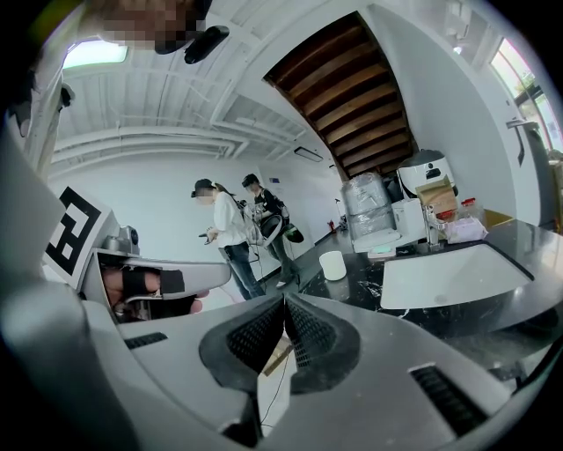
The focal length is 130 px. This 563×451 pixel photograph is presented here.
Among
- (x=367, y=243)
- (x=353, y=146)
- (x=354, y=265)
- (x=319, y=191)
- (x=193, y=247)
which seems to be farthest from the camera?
(x=319, y=191)

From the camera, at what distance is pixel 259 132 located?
189.6 cm

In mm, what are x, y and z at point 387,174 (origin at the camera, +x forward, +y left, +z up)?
(2047, -1947, 969)

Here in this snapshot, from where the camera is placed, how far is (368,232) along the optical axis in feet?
4.642

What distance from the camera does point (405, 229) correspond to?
2.938 feet

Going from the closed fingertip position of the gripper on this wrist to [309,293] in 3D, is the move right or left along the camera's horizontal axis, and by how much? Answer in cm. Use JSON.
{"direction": "right", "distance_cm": 9.6}

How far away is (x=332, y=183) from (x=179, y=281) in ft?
18.735

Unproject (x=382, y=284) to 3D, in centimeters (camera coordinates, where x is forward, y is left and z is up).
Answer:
(33.2, -29.9, -18.0)

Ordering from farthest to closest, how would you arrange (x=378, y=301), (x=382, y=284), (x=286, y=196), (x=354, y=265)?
(x=286, y=196), (x=354, y=265), (x=382, y=284), (x=378, y=301)

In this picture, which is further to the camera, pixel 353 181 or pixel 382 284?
pixel 353 181

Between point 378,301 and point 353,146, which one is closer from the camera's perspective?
point 378,301

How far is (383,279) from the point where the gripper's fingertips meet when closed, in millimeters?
430

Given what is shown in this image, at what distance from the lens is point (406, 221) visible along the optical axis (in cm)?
87.0

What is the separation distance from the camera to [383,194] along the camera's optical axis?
1305 millimetres

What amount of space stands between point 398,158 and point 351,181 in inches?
55.35

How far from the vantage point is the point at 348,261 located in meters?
0.601

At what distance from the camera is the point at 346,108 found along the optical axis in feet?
4.366

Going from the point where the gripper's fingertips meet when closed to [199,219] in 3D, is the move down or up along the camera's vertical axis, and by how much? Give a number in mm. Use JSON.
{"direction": "up", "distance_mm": 144}

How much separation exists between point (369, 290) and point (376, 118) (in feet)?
7.177

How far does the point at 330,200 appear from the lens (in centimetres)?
467.5

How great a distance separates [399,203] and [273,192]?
2.250 m

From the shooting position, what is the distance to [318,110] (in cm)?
141.1

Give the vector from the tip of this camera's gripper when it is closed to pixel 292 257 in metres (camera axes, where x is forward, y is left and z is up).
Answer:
(2.694, -0.182, -0.624)

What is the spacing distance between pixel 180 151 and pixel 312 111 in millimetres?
2002

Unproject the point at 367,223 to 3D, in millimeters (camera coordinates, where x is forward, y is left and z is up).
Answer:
(1414, -974, 33)

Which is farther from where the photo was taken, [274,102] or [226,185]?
[226,185]

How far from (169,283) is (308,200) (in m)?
3.714
